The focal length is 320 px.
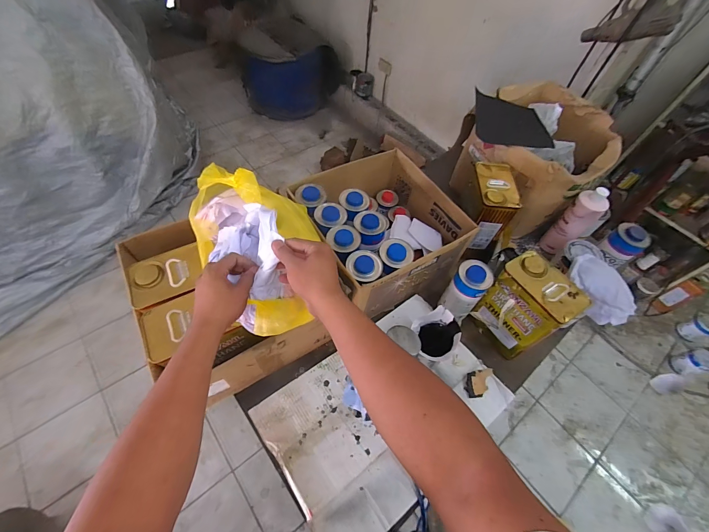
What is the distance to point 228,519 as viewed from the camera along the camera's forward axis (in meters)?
1.129

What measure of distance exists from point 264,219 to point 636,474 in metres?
1.852

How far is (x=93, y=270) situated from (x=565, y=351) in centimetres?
242.0

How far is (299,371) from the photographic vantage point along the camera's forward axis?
768 mm

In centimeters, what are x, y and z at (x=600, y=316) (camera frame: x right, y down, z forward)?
(56.8, 11.7, 73.0)

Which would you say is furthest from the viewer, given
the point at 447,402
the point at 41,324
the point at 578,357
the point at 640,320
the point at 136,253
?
the point at 640,320

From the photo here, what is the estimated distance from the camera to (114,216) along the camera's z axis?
1594mm

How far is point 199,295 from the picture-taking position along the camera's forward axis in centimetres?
44.7

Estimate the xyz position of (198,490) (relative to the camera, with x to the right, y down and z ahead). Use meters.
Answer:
(-0.575, 0.828, 1.165)

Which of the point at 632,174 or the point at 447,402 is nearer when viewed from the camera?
the point at 447,402

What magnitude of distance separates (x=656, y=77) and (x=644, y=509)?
6.211ft

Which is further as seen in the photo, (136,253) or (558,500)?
(558,500)

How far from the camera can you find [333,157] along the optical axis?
208.7cm

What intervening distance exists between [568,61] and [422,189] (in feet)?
2.742

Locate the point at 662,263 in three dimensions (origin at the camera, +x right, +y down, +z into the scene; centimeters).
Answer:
(163.7, -1.5, 167.9)

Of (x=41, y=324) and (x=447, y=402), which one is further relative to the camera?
(x=41, y=324)

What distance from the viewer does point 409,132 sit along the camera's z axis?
220.1 centimetres

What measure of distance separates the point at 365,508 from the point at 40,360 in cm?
158.2

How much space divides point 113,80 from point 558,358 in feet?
7.966

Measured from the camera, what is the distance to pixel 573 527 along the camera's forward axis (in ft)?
4.136

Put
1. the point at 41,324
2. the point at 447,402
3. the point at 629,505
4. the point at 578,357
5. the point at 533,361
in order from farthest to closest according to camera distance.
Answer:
the point at 578,357 > the point at 41,324 > the point at 629,505 > the point at 533,361 > the point at 447,402

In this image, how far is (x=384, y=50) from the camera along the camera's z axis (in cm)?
208.1

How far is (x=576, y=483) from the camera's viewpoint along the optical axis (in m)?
1.304
